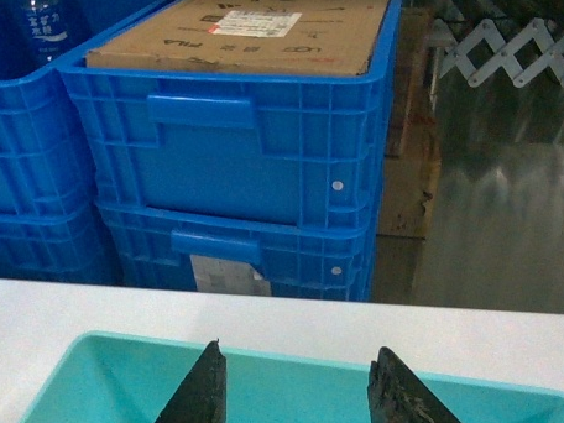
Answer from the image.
I want to know how far the spot at pixel (125, 31) is from the camera. Tell me briefly. -> It's roughly 57.9 cm from the lens.
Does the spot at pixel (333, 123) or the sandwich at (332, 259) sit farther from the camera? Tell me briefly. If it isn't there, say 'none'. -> none
